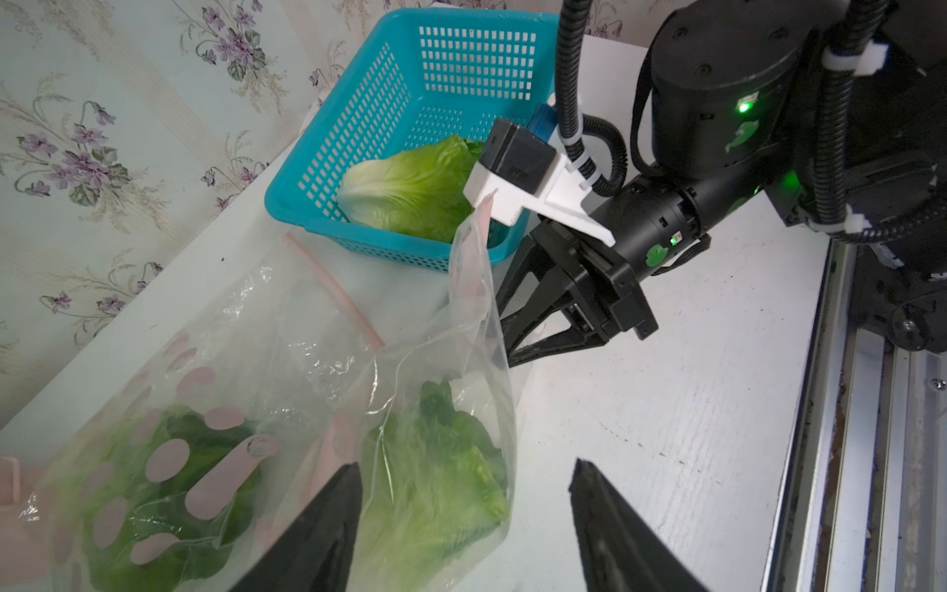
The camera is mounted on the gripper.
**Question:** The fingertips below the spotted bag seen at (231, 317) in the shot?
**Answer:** yes

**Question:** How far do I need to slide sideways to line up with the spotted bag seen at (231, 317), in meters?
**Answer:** 0.28 left

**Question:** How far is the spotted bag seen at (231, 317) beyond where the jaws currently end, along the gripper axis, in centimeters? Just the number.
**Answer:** 28

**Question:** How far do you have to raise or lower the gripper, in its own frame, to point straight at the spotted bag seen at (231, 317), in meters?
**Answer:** 0.12 down

